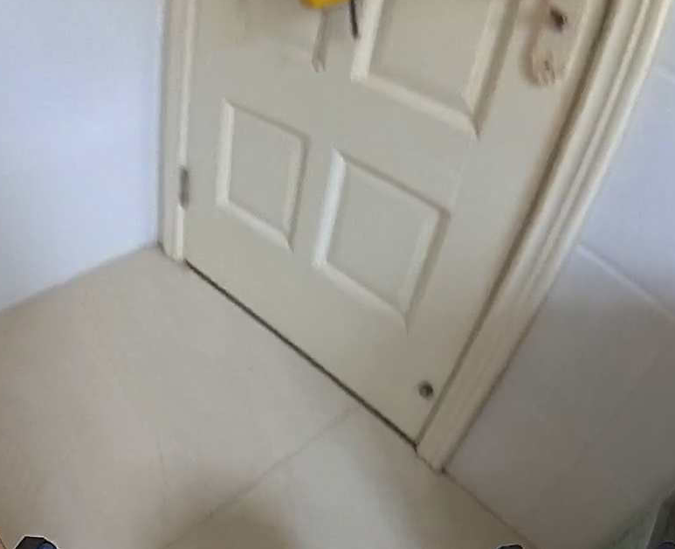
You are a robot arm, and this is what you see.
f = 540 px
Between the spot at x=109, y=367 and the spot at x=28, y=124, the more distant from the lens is the spot at x=109, y=367.
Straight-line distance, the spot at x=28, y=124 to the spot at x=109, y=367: 58.3 cm.
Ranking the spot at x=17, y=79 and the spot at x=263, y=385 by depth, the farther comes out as the spot at x=263, y=385.
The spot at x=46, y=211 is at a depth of 115.8 cm.
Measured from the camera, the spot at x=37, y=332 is 117.3 cm away.
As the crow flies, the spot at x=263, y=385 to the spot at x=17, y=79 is 86.8 cm.
